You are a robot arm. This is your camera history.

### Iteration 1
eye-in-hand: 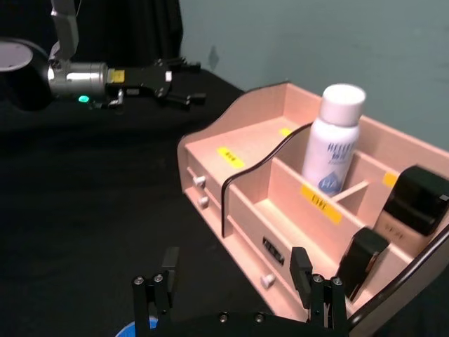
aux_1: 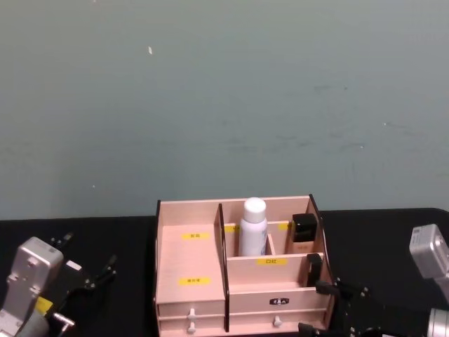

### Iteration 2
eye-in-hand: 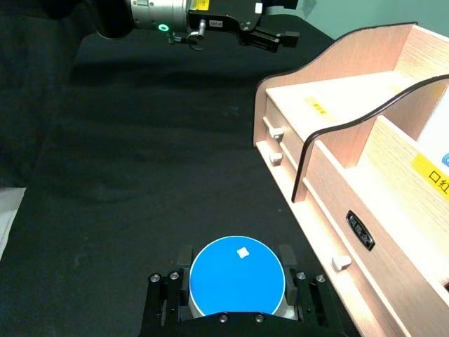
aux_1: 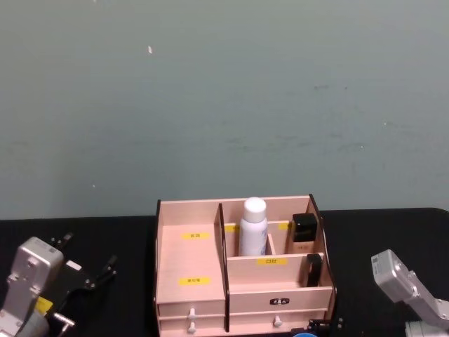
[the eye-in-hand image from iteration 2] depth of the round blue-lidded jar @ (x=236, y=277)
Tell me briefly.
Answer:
Somewhere near 13.7 centimeters.
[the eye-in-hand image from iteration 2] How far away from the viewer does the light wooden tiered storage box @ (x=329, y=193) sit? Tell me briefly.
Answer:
Around 22.6 centimeters.
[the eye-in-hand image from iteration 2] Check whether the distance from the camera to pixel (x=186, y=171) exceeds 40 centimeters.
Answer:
No.
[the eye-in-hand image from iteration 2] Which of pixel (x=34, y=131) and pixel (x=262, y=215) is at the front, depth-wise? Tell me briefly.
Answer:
Pixel (x=262, y=215), by the look of it.
